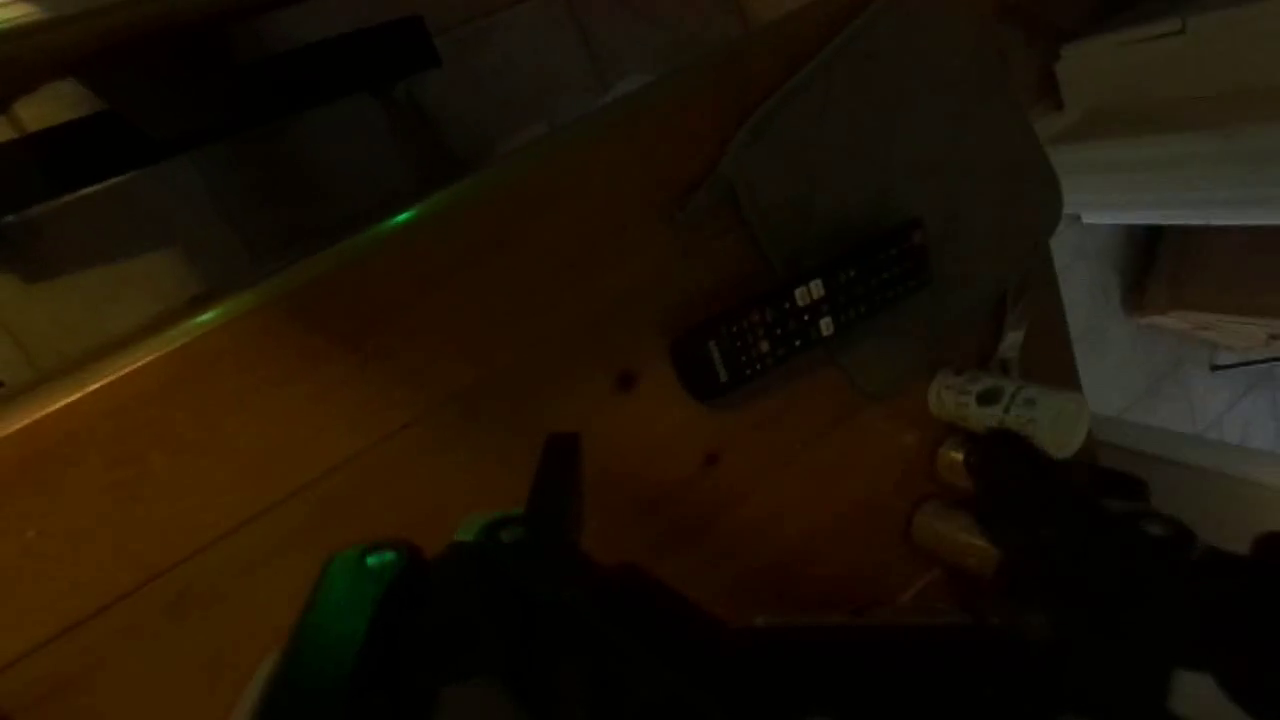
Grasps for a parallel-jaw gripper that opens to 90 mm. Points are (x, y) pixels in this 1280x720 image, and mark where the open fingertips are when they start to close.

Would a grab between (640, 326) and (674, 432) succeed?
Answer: No

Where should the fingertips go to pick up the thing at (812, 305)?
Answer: [[784, 229], [839, 356]]

